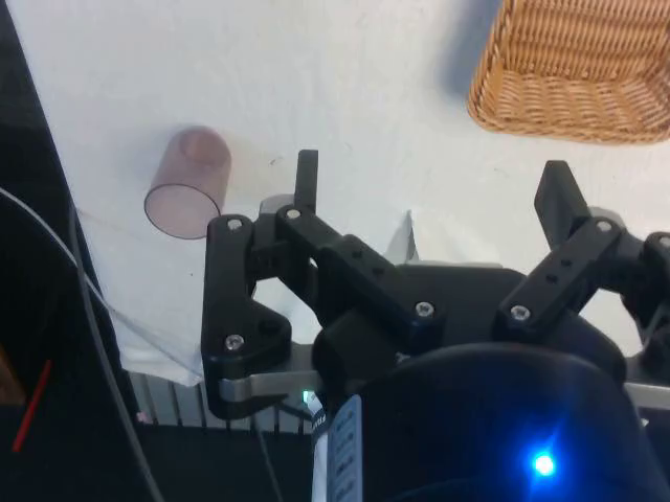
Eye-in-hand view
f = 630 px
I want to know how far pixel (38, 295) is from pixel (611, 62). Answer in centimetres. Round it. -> 108 centimeters.
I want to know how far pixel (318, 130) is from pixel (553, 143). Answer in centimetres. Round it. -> 23 centimeters.
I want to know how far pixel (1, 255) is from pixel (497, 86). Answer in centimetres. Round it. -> 108 centimeters.
